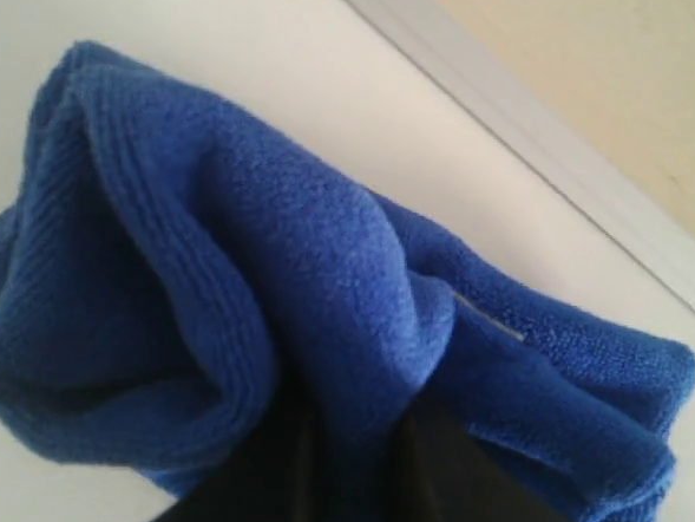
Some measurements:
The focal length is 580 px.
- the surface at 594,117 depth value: 15 centimetres
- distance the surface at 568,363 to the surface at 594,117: 7 centimetres
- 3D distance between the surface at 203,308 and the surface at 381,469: 4 centimetres
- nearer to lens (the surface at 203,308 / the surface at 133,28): the surface at 203,308
